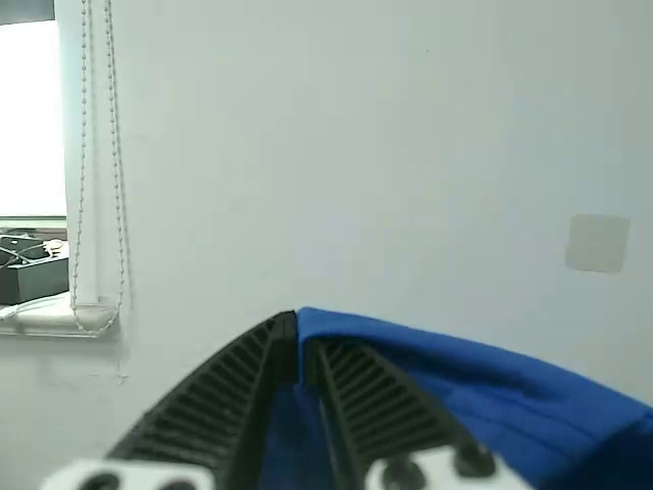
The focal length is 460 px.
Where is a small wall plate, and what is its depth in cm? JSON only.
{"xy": [597, 243], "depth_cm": 51.0}
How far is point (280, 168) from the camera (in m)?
0.544
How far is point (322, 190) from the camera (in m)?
0.541
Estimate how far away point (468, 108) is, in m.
0.512
